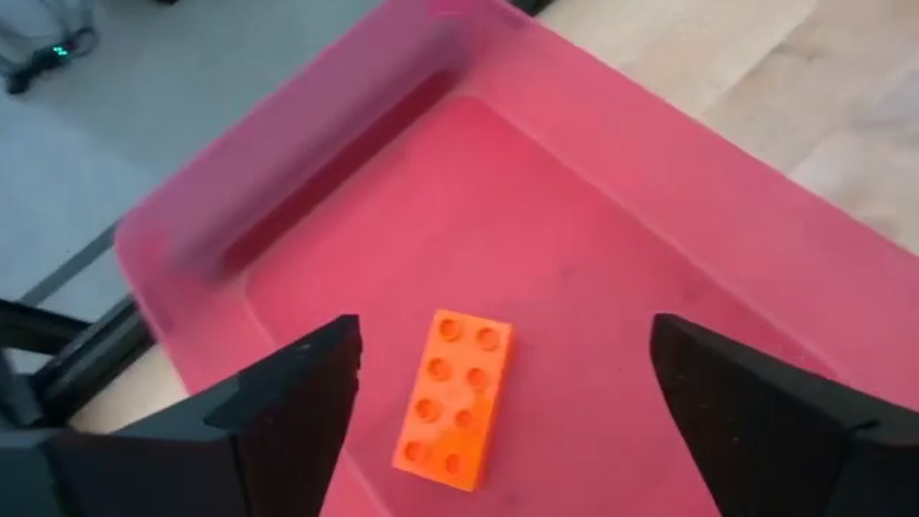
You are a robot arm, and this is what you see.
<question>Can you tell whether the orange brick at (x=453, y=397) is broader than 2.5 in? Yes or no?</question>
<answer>no</answer>
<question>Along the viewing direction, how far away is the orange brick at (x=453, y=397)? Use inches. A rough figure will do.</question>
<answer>That's 7 in.</answer>
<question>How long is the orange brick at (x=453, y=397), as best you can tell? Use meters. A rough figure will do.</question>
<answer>Around 0.06 m long.</answer>
